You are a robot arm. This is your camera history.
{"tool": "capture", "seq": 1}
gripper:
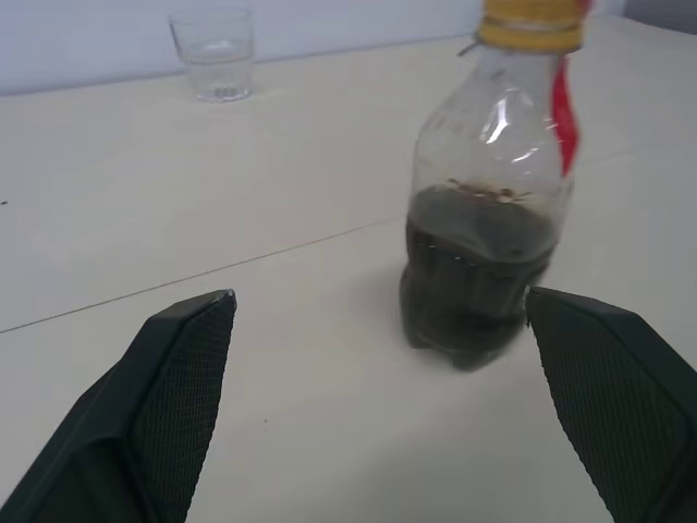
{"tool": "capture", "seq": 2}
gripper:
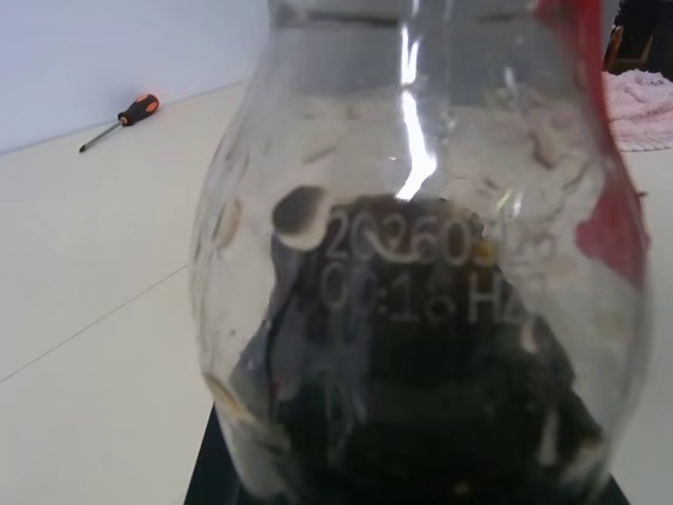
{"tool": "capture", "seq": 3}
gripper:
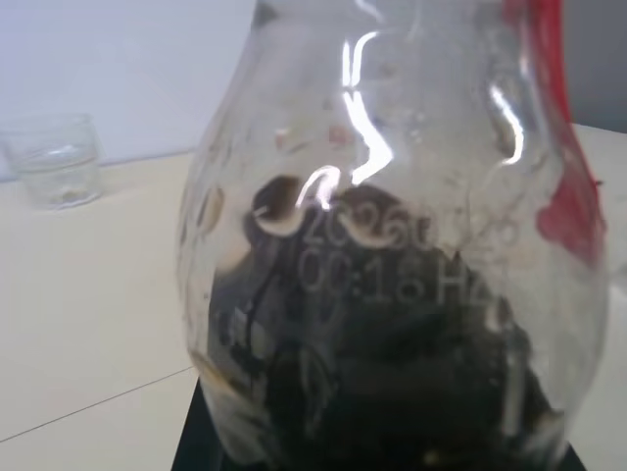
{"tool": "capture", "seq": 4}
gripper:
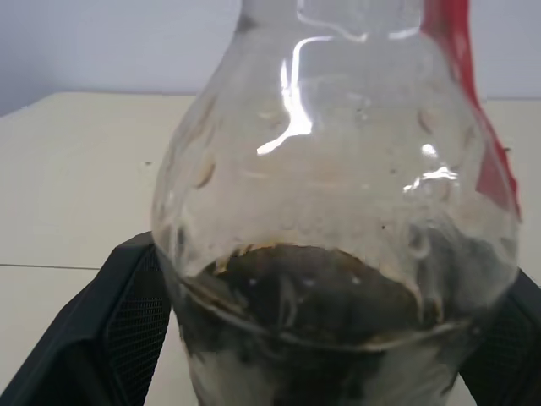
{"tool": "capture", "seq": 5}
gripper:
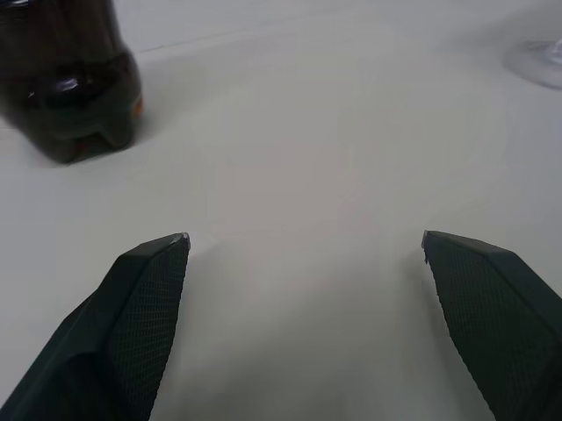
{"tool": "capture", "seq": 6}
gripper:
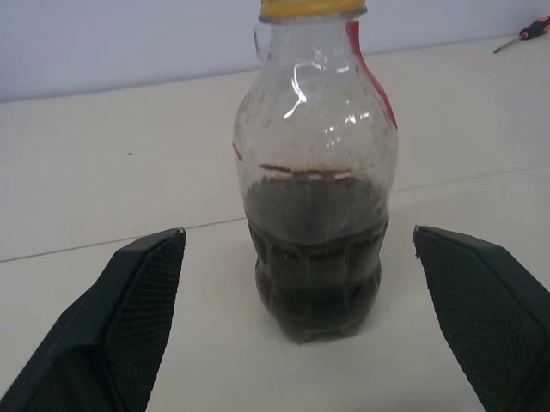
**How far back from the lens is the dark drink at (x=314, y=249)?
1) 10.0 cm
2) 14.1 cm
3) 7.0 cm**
2)

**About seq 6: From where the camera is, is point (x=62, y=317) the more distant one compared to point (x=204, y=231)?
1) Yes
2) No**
2)

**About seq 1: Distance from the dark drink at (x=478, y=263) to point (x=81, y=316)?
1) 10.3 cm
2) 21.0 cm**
2)

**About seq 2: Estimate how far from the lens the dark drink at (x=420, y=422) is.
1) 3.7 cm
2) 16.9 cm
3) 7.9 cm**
3)

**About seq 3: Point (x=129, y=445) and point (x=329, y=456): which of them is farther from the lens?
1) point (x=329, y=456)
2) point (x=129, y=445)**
2)

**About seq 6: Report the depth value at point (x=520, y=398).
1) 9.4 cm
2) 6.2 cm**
2)

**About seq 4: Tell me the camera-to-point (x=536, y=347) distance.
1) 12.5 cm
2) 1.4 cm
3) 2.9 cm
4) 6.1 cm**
4)

